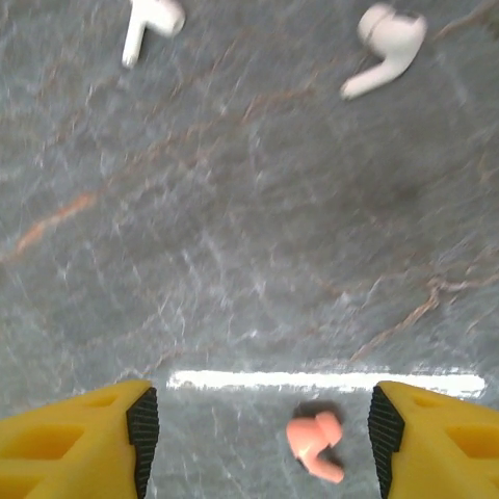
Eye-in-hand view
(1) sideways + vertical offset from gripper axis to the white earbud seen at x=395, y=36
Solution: right: 1.7 inches, up: 3.0 inches
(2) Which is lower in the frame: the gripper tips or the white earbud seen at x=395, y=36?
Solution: the gripper tips
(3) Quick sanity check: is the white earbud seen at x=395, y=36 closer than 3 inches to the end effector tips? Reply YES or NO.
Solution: NO
